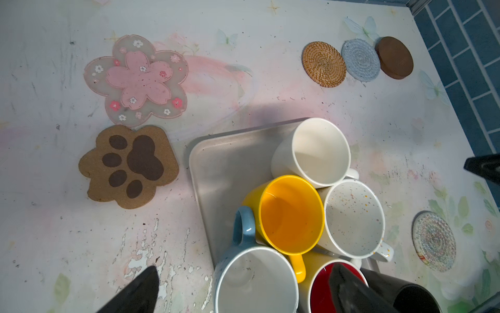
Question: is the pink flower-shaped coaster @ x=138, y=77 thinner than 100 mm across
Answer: nope

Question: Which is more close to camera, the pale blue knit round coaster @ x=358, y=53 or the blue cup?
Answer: the blue cup

